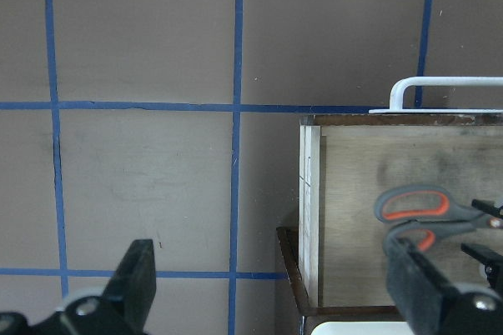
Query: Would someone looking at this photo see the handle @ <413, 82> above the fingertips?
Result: yes
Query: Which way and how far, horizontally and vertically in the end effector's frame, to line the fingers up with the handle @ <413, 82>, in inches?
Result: right 5.5, up 2.2
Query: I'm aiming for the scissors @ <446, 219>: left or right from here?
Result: right
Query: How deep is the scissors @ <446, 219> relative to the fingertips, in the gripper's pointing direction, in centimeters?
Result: 24.2
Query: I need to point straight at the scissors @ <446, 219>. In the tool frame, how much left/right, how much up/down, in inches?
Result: right 7.8, down 3.4
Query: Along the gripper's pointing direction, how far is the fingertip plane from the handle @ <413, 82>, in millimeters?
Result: 218
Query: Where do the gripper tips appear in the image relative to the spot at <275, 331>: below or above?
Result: above
